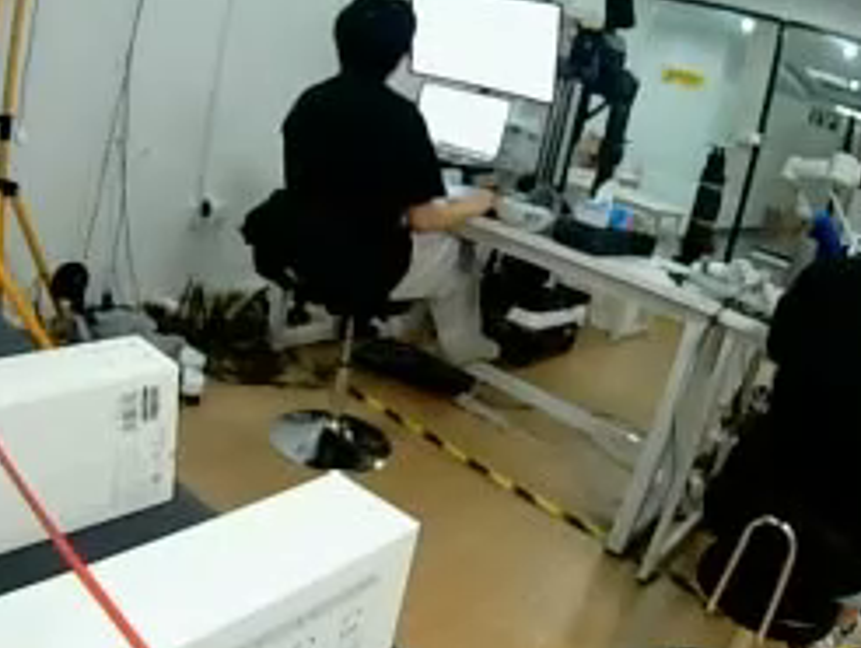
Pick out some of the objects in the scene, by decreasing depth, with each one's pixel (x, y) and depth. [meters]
1. computer monitor: [463, 124]; 2.563 m
2. white desk: [719, 345]; 1.674 m

